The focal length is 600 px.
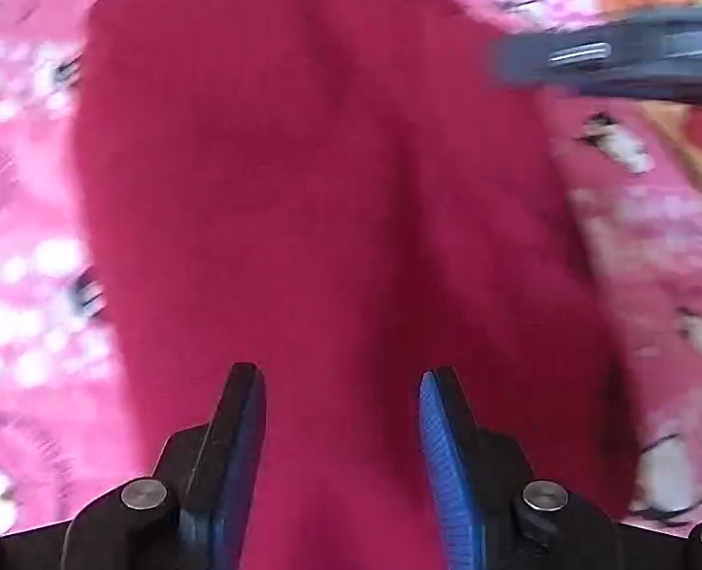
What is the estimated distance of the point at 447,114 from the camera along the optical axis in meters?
0.23

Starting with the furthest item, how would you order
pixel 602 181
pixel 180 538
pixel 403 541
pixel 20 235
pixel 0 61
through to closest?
pixel 602 181 → pixel 0 61 → pixel 20 235 → pixel 403 541 → pixel 180 538

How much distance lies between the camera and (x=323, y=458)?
6.42 inches

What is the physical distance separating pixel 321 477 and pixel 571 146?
25.1cm

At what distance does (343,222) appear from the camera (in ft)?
0.65

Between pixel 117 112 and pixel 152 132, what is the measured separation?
0.75 inches

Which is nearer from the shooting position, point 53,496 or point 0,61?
point 53,496

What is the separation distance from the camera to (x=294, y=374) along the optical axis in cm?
17.3

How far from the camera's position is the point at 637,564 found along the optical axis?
69 millimetres

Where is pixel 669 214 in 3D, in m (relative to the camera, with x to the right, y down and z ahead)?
(0.200, -0.041, 0.336)

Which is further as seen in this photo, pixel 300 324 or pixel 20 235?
pixel 20 235

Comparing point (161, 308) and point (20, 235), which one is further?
point (20, 235)

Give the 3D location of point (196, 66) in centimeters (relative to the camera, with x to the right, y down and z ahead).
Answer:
(-5.9, -8.3, 21.4)

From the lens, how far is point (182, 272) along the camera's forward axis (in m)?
0.19

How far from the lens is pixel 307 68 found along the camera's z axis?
0.724ft

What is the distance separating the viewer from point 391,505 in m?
0.16

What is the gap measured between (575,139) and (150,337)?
0.26m

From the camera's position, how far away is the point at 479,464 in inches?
3.43

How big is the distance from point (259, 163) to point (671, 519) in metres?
0.23

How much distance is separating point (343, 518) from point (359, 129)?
13.6cm

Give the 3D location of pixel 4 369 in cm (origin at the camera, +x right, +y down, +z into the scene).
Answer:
(-14.2, 3.7, 21.6)

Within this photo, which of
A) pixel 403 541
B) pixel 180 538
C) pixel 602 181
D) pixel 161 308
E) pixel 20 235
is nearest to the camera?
pixel 180 538

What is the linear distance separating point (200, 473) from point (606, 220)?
0.29 m
